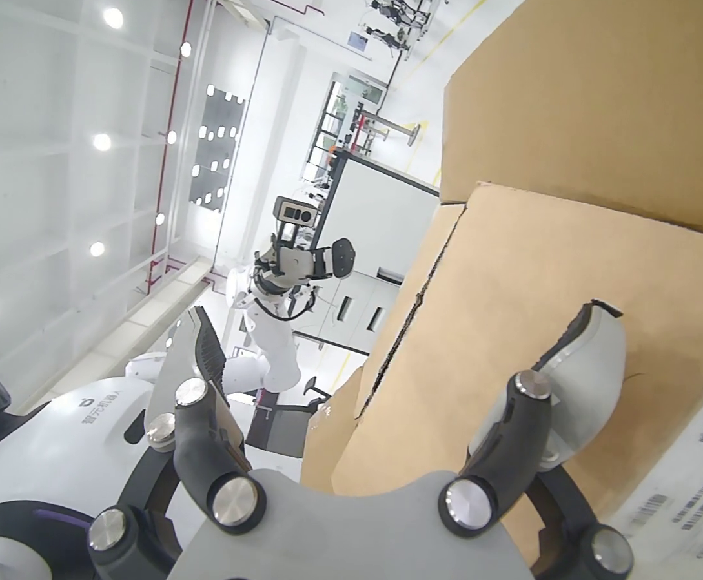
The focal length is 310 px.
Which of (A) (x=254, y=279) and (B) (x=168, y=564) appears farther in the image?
(A) (x=254, y=279)

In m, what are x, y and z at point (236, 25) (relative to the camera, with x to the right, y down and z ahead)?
(-1.897, -4.321, 4.846)

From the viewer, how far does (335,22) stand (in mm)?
4619

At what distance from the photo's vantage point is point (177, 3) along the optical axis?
438.0 centimetres

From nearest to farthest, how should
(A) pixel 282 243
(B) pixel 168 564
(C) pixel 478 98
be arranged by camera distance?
(B) pixel 168 564
(C) pixel 478 98
(A) pixel 282 243

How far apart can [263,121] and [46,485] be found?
5.98 meters

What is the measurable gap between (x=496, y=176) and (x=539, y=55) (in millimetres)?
82

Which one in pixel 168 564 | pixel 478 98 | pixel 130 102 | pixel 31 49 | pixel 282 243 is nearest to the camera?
pixel 168 564

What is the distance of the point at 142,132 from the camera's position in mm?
4848

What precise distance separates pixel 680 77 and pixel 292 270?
419mm

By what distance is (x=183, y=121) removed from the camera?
5.32 metres

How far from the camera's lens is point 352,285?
109.4 centimetres

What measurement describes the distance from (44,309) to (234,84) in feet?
14.54

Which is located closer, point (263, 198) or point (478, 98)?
point (478, 98)

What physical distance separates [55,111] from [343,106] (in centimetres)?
384.1

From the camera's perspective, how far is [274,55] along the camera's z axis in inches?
194.74

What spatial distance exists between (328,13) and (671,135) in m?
6.19

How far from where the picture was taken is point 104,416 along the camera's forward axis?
43.1 centimetres

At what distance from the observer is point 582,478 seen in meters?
0.12

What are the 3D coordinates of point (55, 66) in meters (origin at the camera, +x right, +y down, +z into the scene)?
(-3.374, -2.513, 3.307)

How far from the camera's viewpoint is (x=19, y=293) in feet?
12.89

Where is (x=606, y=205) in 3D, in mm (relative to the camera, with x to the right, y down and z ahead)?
(120, -39, 139)

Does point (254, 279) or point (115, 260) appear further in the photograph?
point (115, 260)
